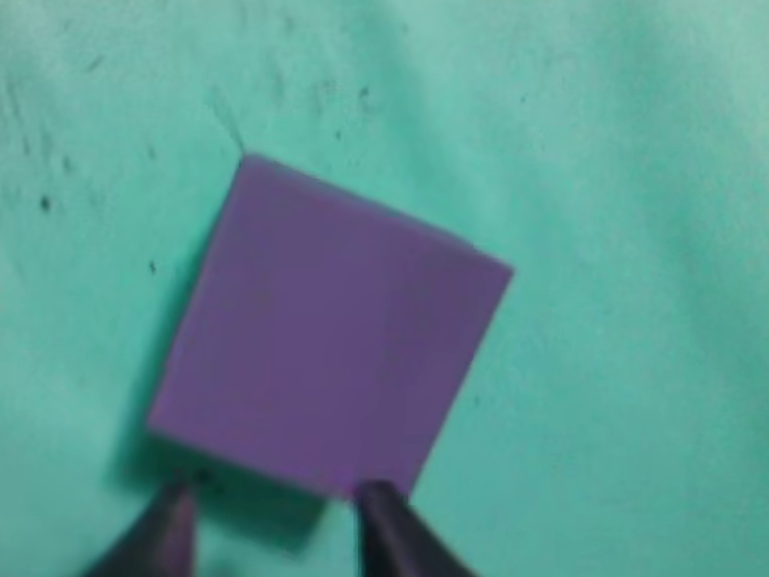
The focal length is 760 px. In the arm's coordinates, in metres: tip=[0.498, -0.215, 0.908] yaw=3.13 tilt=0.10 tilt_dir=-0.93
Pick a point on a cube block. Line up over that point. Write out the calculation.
Cube block: pixel (329, 352)
Spot straight below the gripper: (276, 385)
Offset right in the image ≈ 0.010 m
Offset up in the image ≈ 0.007 m
Image right, in the arm's axes = (cos(yaw), sin(yaw)) = (cos(3.13), sin(3.13)) = (-1.000, 0.012)
Image up, in the arm's axes = (-sin(yaw), cos(yaw)) = (-0.012, -1.000)
Move = offset right × image right + offset up × image up = 0.010 × (-1.000, 0.012) + 0.007 × (-0.012, -1.000) = (-0.010, -0.007) m
Target = tip + move = (0.498, -0.215) + (-0.010, -0.007) = (0.488, -0.222) m
Distance to move = √((-0.010)² + (-0.007)²) = 0.012 m
Lined up before moving (within 0.02 m)? 0.012 < 0.02, so yes
